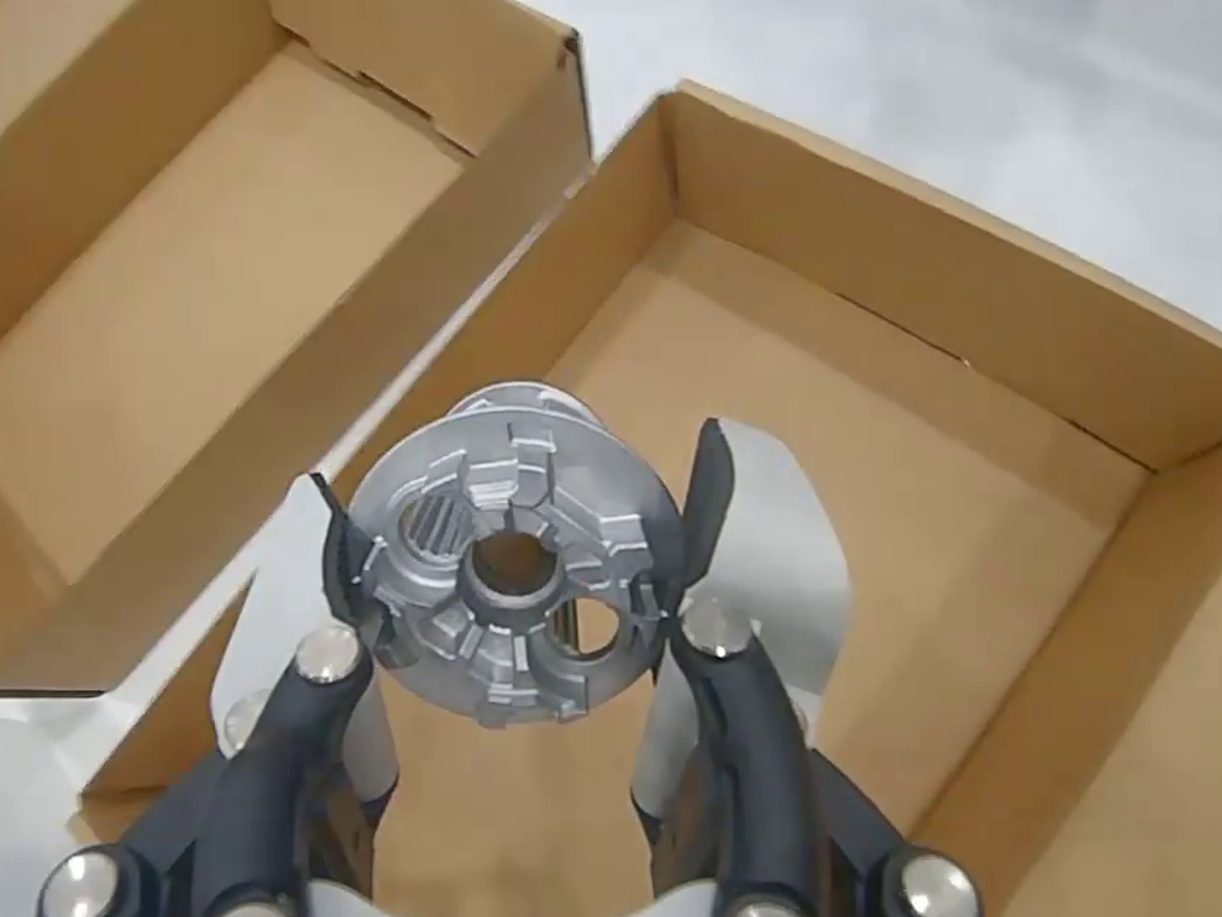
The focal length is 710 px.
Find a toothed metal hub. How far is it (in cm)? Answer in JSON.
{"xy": [510, 511], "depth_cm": 10.8}
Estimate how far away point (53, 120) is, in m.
0.328
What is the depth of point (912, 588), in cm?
24.0
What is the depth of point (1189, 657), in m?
0.162
